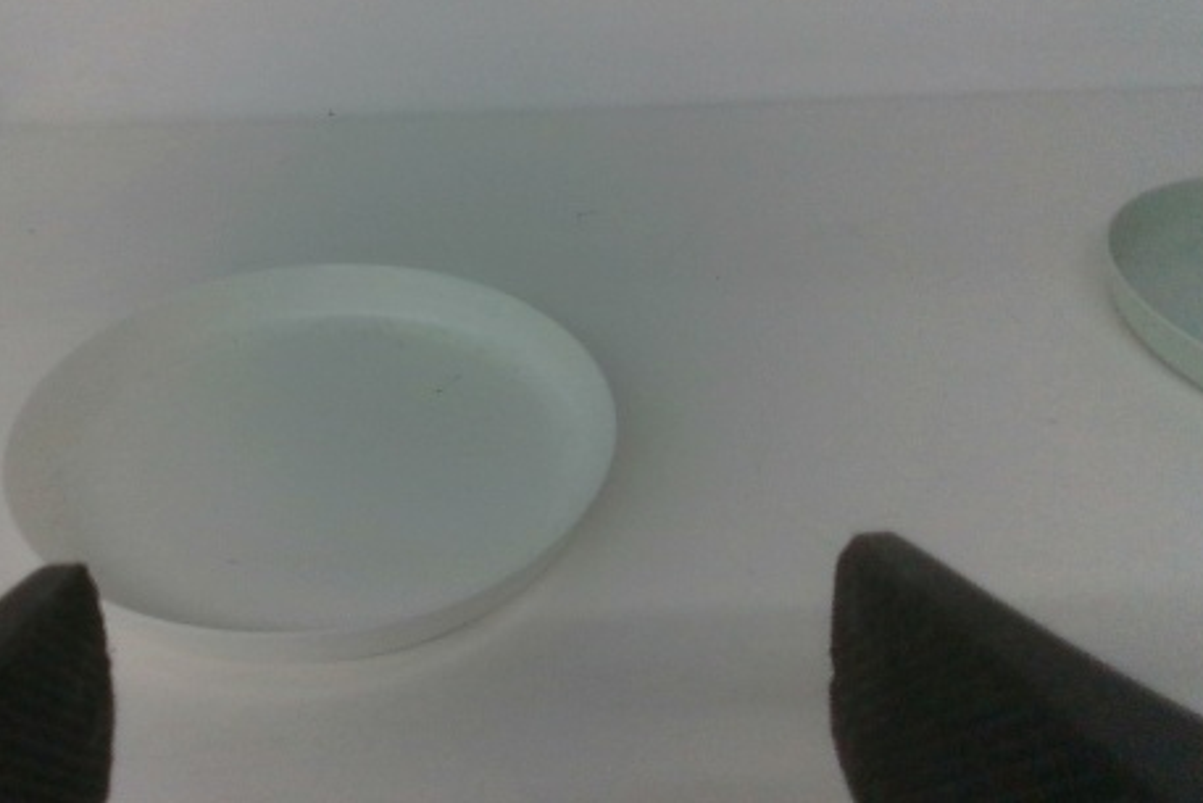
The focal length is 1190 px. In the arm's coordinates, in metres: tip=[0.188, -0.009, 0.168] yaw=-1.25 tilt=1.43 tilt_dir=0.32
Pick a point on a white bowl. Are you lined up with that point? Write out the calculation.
White bowl: pixel (314, 448)
Spot straight below the gripper: below the picture
Offset right in the picture ≈ -0.043 m
Offset up in the picture ≈ 0.222 m
Picture right, in the arm's axes = (cos(yaw), sin(yaw)) = (cos(-1.25), sin(-1.25)) = (0.315, -0.949)
Picture up, in the arm's axes = (-sin(yaw), cos(yaw)) = (0.949, 0.315)
Move = offset right × picture right + offset up × picture up = -0.043 × (0.315, -0.949) + 0.222 × (0.949, 0.315) = (0.197, 0.111) m
Target = tip + move = (0.188, -0.009) + (0.197, 0.111) = (0.385, 0.102) m
Distance to move = √(0.197² + 0.111²) = 0.226 m
Lined up (within 0.02 m)? 0.226 ≥ 0.02, so no
